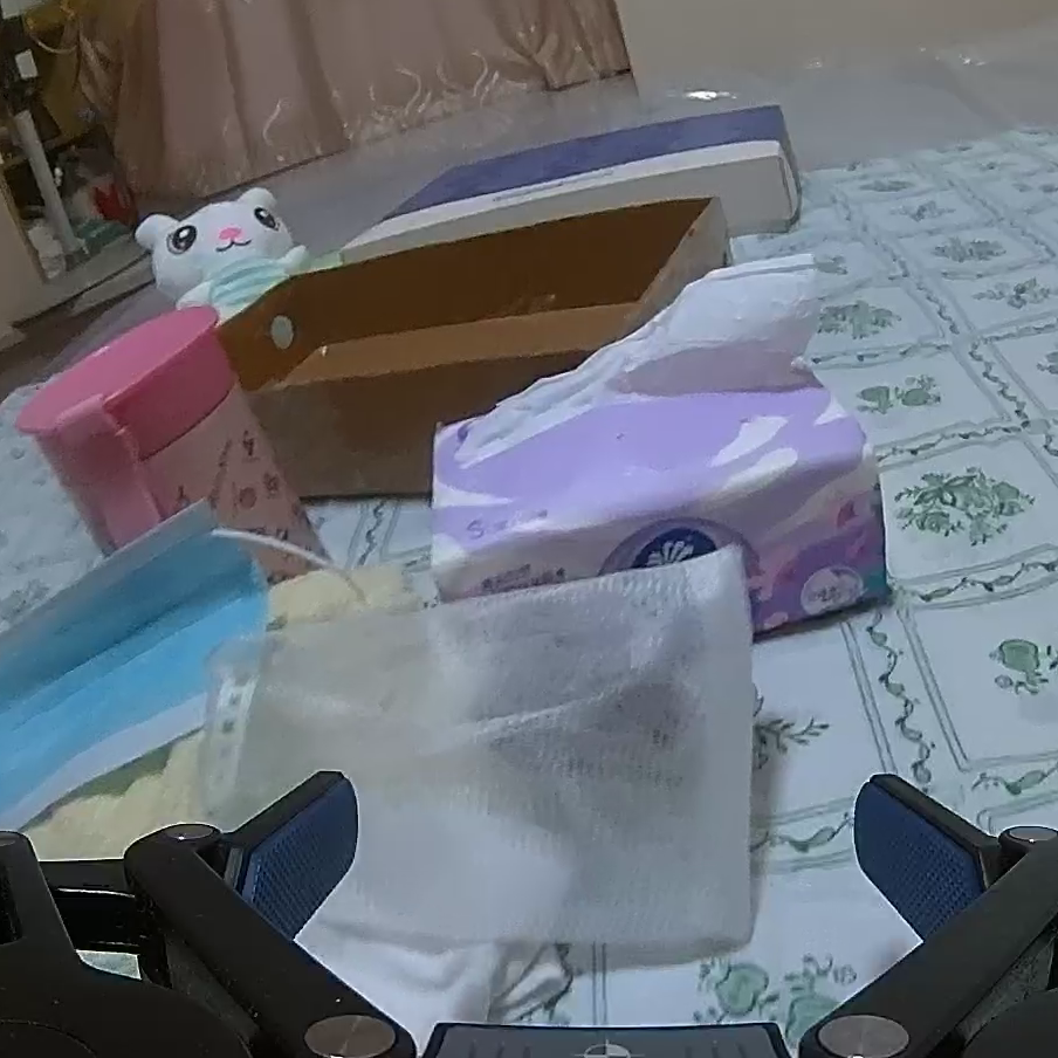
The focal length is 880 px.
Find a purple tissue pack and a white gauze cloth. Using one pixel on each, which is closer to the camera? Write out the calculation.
Purple tissue pack: at (667, 493), depth ≈ 25.0 cm
White gauze cloth: at (515, 739), depth ≈ 21.5 cm
Compare the depths: 21.5 < 25.0
Closer to the camera: white gauze cloth
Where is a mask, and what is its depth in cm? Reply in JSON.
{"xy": [105, 680], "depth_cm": 28.7}
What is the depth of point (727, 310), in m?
0.267
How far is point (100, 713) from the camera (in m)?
0.280
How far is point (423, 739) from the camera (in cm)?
22.0
